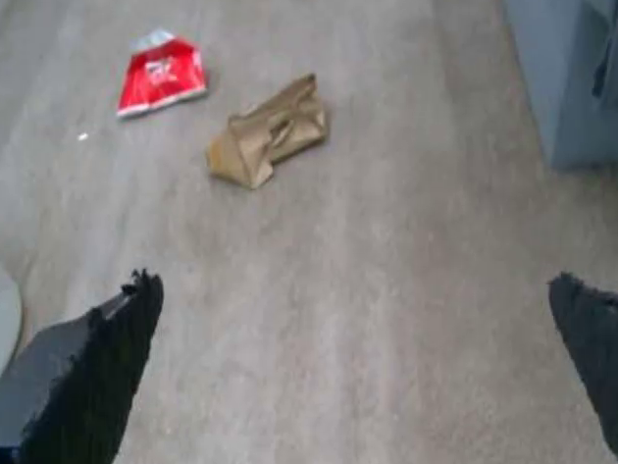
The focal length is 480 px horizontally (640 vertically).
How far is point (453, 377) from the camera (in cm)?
48.8
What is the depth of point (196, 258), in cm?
64.2
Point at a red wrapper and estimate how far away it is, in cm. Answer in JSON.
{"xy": [163, 72], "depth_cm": 80.8}
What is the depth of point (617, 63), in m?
0.391
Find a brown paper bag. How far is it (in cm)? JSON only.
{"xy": [270, 131], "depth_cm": 67.7}
